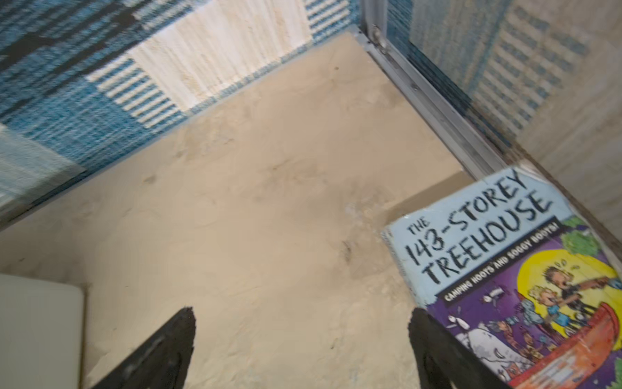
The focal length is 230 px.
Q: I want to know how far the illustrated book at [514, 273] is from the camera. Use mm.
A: Estimated at 184 mm.
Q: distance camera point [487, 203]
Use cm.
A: It's about 20.5 cm away.
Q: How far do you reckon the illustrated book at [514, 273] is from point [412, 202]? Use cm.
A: My estimate is 9.3 cm.
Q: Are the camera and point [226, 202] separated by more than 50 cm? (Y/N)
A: N.
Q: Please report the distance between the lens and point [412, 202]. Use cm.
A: It's about 24.6 cm away.
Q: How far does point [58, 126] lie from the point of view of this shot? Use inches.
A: Roughly 13.7 in from the viewpoint.
